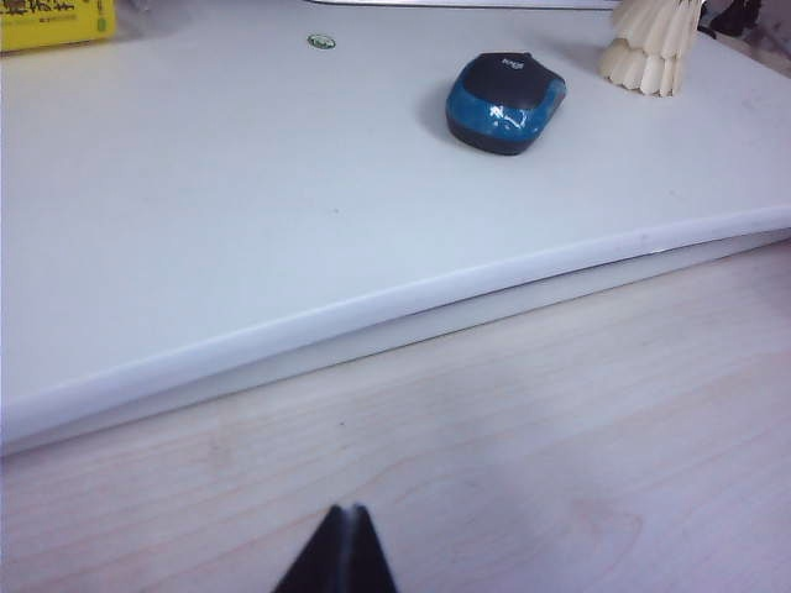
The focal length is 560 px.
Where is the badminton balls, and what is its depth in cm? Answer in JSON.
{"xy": [653, 46], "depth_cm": 37.8}
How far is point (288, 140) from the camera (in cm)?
28.0
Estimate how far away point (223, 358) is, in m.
0.187
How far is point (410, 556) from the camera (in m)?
0.202
